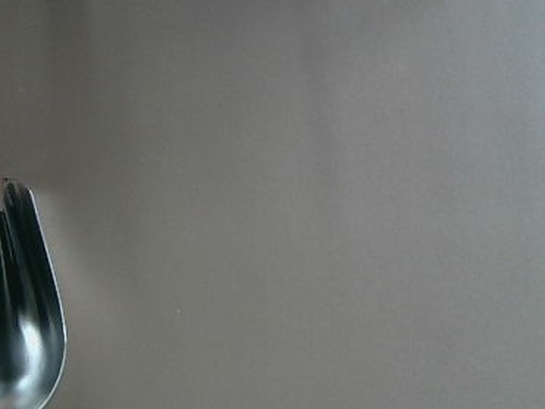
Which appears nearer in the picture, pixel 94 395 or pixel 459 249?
pixel 94 395

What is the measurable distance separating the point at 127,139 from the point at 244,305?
0.120 metres

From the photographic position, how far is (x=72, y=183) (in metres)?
0.394

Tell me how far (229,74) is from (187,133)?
4.3cm

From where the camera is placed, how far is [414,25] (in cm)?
42.0

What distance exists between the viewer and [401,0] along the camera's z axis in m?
0.420

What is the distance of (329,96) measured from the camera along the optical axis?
0.412m

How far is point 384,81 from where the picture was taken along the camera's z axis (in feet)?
1.365

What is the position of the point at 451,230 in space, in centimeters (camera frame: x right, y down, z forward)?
(10.7, 1.6, 41.4)

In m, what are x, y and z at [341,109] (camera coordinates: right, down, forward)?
(0.041, -0.057, 0.412)

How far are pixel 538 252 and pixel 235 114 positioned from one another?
0.200 m

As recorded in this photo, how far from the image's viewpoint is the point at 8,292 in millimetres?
369

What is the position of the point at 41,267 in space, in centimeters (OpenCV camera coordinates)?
(-12.9, 3.5, 37.1)

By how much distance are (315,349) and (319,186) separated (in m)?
0.097

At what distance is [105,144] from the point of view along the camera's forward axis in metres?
0.397

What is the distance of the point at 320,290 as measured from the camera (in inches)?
15.90

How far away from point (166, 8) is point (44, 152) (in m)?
0.112

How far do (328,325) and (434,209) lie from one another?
94mm

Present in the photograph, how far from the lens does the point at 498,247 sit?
1.365 ft

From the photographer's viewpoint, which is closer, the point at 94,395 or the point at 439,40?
the point at 94,395
